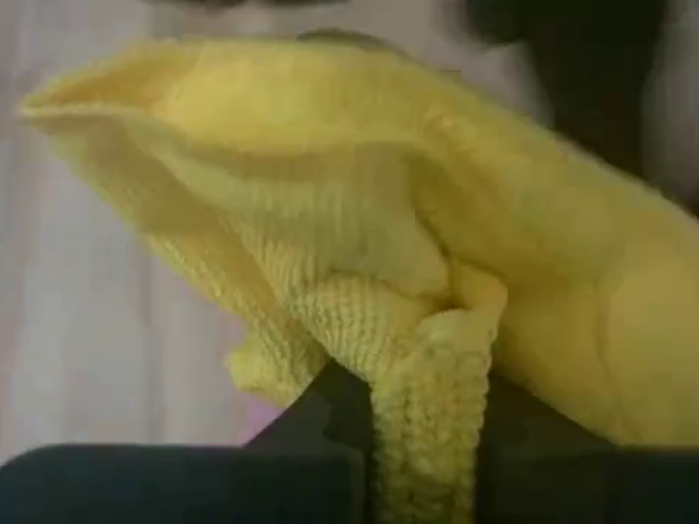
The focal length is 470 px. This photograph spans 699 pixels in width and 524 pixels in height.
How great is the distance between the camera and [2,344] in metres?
0.192

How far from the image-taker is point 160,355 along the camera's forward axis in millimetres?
160

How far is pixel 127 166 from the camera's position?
0.090 meters

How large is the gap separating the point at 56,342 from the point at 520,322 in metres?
0.172

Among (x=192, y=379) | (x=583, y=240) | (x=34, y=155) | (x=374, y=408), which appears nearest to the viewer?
(x=374, y=408)

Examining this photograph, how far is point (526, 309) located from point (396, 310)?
0.094ft

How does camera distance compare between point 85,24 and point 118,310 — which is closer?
point 118,310

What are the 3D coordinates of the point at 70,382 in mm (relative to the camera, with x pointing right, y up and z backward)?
(-102, -44, -171)

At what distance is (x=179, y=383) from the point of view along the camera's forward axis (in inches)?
6.02

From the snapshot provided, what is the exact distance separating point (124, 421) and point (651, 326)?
15.4 centimetres

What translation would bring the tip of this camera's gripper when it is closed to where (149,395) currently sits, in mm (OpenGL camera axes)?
(-77, -25, -47)

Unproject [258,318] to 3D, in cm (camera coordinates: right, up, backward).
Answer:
(-1.8, -1.1, -9.6)

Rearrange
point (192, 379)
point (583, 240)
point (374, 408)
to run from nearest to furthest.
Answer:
point (374, 408) < point (583, 240) < point (192, 379)

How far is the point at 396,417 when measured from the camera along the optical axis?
6.7cm

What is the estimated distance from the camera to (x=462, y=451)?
0.222 feet

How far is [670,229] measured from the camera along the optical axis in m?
0.092

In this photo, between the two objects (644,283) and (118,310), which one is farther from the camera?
(118,310)

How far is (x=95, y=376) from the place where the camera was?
167 millimetres

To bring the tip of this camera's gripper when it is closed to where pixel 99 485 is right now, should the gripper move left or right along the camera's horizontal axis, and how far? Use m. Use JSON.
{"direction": "left", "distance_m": 0.029}

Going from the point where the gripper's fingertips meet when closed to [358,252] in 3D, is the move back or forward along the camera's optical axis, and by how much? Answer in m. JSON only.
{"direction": "back", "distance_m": 0.027}

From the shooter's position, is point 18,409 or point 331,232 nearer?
point 331,232

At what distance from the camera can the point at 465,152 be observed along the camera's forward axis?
8.8cm

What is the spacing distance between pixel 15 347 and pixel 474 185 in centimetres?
19.3

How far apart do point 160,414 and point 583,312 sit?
128mm

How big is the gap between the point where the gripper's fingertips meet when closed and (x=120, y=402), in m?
0.105

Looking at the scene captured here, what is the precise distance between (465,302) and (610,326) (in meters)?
0.030

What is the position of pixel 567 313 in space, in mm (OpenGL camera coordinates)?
(42, -10, -92)
